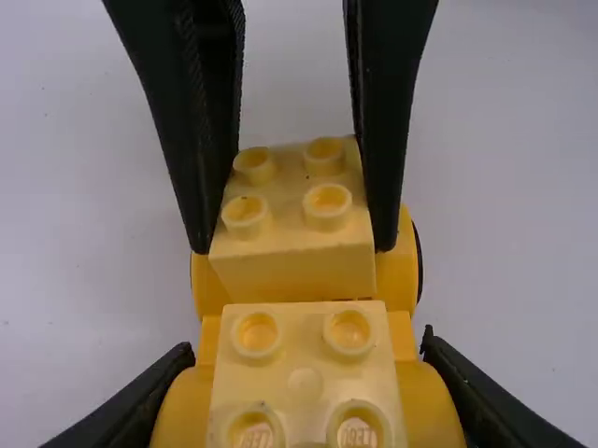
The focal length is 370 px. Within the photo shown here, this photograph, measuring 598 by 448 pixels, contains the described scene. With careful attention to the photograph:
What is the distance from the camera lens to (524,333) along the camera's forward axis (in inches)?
4.19

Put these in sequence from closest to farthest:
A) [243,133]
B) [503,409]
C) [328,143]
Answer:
[503,409]
[328,143]
[243,133]

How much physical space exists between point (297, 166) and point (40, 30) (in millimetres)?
247

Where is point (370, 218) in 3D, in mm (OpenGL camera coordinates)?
(13, 2, -75)

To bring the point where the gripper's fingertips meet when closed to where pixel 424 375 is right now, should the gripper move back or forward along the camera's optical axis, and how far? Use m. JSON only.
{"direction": "back", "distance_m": 0.023}

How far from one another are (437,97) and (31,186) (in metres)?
0.185

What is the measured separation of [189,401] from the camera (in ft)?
0.215

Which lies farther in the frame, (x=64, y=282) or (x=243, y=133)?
(x=243, y=133)

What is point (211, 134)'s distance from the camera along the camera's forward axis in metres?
0.078

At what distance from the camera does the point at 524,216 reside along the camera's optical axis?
0.436 ft

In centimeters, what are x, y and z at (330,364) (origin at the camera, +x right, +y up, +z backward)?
(0.4, -2.4, -6.3)

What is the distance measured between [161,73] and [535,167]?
0.481ft

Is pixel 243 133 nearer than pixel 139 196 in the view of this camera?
No

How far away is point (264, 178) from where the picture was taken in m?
0.081

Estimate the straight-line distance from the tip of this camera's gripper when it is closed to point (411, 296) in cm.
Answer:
3.1

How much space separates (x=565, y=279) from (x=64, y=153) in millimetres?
200

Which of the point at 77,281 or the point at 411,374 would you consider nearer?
the point at 411,374

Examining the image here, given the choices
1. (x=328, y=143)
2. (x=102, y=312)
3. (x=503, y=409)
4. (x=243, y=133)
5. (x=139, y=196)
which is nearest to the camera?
(x=503, y=409)

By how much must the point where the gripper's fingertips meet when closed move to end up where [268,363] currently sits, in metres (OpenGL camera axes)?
(-0.007, 0.011, 0.031)

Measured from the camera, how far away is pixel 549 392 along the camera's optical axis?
0.097 metres

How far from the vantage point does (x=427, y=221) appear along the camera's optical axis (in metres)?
0.132

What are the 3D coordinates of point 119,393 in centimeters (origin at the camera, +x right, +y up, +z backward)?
(-3.5, -3.1, -6.7)

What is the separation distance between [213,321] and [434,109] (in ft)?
0.469

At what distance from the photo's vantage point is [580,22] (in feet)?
0.736

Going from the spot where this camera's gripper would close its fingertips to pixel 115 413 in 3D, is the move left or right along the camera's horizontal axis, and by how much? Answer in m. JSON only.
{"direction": "left", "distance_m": 0.033}

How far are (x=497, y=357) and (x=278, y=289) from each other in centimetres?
7.0

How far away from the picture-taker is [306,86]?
0.186 meters
